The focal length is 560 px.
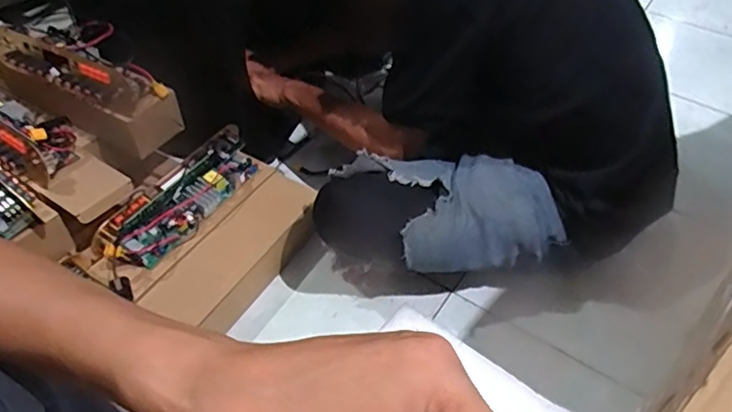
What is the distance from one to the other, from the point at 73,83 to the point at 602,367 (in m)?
0.839

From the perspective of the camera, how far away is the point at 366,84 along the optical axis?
120.4cm

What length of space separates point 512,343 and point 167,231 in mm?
520

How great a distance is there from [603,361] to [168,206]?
65.3 centimetres

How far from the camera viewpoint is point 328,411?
165mm

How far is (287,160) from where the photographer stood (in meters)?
1.056

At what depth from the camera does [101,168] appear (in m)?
0.793

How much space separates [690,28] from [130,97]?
1396 mm

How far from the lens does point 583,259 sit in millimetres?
845

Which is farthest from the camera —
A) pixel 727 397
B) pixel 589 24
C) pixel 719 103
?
pixel 719 103

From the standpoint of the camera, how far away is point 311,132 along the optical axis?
1108 mm

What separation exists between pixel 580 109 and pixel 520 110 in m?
0.074

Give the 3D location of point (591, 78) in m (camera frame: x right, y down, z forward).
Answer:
(0.273, -0.154, 0.668)

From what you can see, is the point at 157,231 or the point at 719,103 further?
the point at 719,103

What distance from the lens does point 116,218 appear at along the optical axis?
0.746 meters

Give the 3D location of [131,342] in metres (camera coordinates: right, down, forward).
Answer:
(-0.082, 0.048, 0.198)

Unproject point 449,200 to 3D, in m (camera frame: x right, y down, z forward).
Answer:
(0.109, -0.008, 0.728)

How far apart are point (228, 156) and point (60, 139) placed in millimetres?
228

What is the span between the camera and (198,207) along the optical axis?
2.667 ft

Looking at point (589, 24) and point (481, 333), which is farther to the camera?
point (481, 333)

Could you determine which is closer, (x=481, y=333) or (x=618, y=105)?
(x=618, y=105)

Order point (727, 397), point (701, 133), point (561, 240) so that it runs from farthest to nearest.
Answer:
point (701, 133), point (561, 240), point (727, 397)

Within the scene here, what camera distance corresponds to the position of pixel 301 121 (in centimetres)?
111.0
